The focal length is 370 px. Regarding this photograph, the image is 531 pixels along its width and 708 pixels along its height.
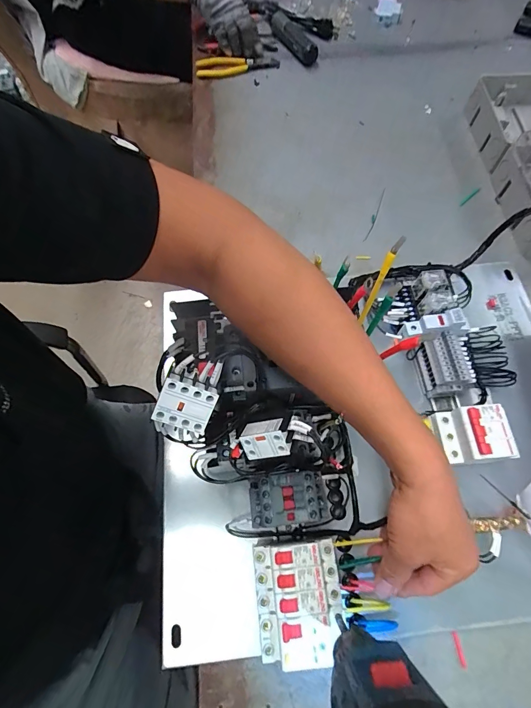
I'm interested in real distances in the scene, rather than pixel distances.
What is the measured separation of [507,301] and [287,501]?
1.356 ft

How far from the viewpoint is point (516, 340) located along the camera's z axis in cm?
48.4

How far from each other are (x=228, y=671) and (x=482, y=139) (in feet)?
2.757

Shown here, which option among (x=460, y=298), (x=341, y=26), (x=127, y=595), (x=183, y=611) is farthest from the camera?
(x=341, y=26)

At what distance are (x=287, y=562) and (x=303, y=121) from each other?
0.709 m

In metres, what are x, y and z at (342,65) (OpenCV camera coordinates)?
(0.150, -0.567, 0.719)

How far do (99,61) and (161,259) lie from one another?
3.636ft

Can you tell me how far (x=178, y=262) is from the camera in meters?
0.262

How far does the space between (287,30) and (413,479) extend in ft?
2.854

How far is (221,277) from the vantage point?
0.878 ft

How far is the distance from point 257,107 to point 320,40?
0.752 ft

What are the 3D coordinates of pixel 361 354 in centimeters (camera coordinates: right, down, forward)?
(7.3, 0.1, 27.7)

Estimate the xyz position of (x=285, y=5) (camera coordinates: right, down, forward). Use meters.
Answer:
(0.044, -0.768, 0.806)

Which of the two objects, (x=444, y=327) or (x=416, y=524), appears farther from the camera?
(x=444, y=327)

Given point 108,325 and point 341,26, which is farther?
point 108,325

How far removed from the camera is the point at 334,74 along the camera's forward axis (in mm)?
708

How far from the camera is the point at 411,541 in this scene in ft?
0.981

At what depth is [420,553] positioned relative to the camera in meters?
0.297

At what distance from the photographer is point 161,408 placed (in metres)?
0.296

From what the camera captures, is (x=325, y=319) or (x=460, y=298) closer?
(x=325, y=319)

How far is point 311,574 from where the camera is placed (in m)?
0.323

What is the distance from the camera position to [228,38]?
702 mm

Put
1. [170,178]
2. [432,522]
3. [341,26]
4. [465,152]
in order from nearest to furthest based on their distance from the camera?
1. [170,178]
2. [432,522]
3. [465,152]
4. [341,26]
